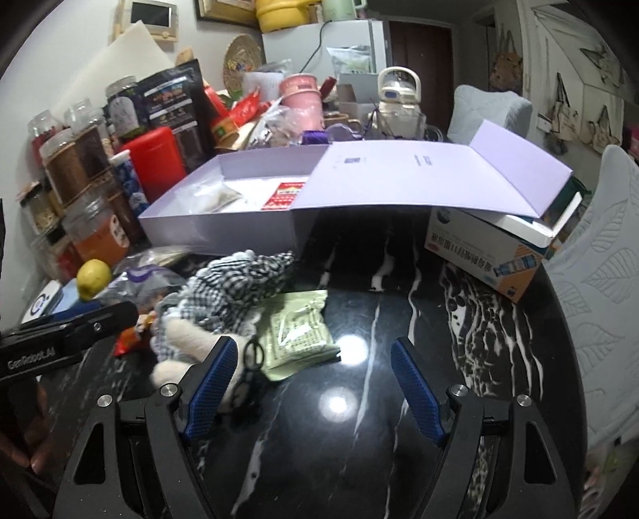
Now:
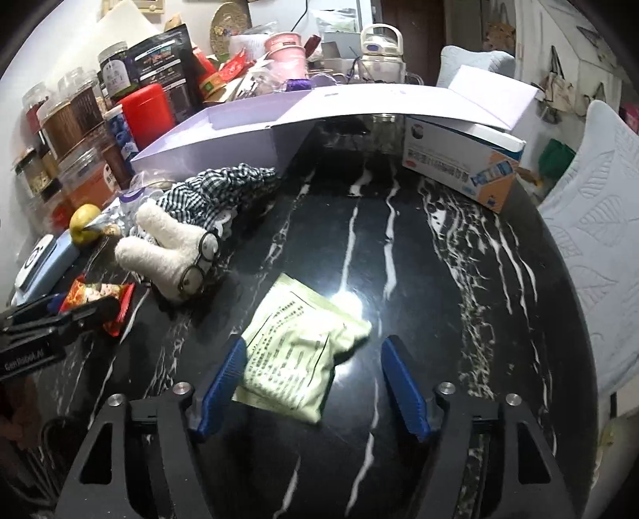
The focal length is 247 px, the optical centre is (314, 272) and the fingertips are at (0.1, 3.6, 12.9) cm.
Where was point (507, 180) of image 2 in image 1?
[530, 272]
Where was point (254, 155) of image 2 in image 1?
[271, 233]
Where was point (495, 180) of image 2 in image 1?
[517, 272]
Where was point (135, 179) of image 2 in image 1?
[144, 256]
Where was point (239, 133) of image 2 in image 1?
[256, 211]
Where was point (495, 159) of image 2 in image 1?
[521, 252]
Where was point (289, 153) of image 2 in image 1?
[307, 228]
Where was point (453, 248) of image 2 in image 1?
[470, 353]
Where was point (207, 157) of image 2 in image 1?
[222, 227]
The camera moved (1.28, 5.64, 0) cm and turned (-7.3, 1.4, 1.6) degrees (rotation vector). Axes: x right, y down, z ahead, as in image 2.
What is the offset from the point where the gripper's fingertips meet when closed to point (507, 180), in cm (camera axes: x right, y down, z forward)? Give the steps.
In image 1: (530, 272)
Lens distortion: too large to triangulate
Depth by eye ≈ 15.4 cm
Right of the camera ≈ 16.8 cm
Down from the camera ≈ -8.0 cm
From the fingertips = (right, down, depth) - fingertips = (16.8, -8.0, 15.4) - (0.1, 3.6, 12.9) = (16.7, -11.6, 2.5) cm
Would closing now pinch that exact spot? no
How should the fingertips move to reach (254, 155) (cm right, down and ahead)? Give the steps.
In image 1: (271, 233)
Lens distortion: too large to triangulate
Depth by eye ≈ 22.4 cm
Right of the camera ≈ -6.1 cm
Down from the camera ≈ -11.9 cm
From the fingertips = (right, down, depth) - fingertips = (-6.1, -11.9, 22.4) - (0.1, 3.6, 12.9) = (-6.2, -15.5, 9.5) cm
Would closing now pinch that exact spot? no
